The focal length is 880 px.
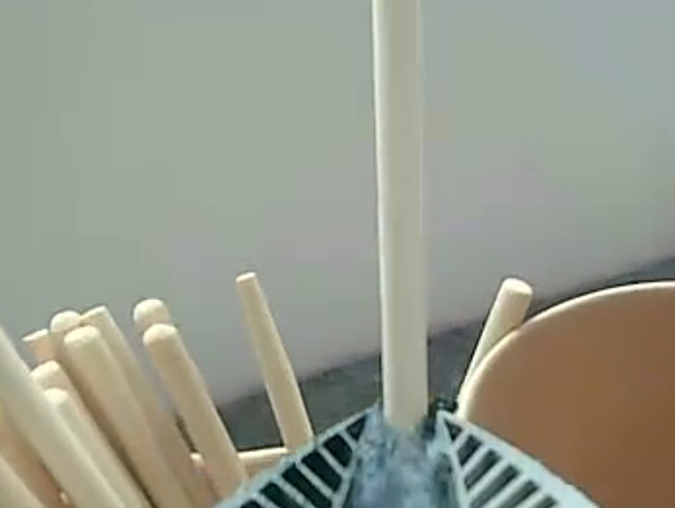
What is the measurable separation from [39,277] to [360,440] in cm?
25.9

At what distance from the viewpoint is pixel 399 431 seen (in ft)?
0.416

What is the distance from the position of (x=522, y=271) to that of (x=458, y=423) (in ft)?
1.128

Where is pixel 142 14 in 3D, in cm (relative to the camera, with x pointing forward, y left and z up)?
(32.0, 6.7, 8.3)

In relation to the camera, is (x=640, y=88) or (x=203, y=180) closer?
(x=203, y=180)

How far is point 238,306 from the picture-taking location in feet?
1.306

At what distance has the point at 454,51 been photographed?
376 millimetres

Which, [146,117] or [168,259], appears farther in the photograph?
[168,259]

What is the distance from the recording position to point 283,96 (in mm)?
356

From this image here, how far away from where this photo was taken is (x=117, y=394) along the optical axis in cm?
14.6

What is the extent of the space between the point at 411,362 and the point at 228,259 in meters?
0.267

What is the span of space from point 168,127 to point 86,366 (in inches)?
8.33

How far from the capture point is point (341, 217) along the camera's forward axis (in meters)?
0.396

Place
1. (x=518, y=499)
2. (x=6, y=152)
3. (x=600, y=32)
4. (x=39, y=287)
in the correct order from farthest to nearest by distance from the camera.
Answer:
1. (x=600, y=32)
2. (x=39, y=287)
3. (x=6, y=152)
4. (x=518, y=499)

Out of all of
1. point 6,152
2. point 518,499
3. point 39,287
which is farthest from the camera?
point 39,287

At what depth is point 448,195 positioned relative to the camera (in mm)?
413

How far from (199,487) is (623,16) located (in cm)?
32.5

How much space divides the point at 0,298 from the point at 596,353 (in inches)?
10.37

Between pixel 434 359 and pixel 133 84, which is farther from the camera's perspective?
pixel 434 359

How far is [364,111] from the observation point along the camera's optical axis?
37.4 cm

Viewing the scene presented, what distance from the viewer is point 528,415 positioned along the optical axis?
156 mm

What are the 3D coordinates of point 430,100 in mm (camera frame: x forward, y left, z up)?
(384, -41, 67)

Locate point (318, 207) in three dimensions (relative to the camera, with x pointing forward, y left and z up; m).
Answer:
(0.388, 0.008, 0.020)
